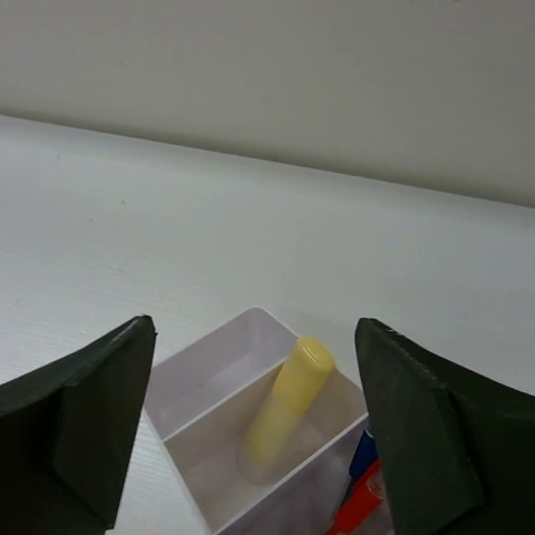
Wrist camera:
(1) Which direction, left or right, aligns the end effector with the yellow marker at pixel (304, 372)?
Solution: Right, that's it.
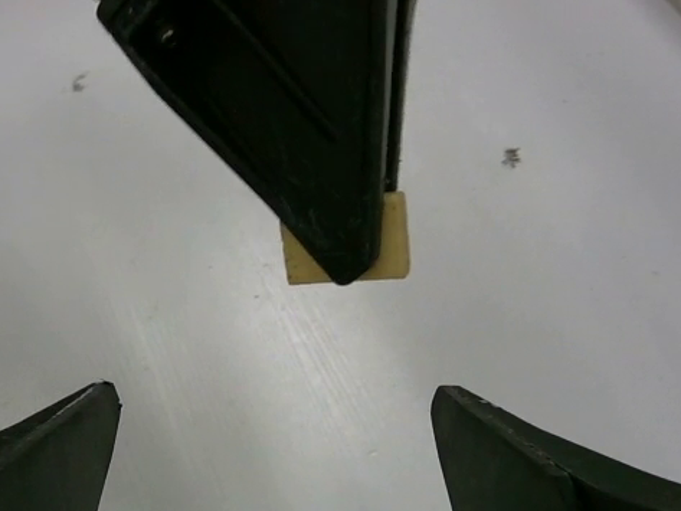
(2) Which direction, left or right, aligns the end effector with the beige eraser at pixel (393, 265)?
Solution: Right, that's it.
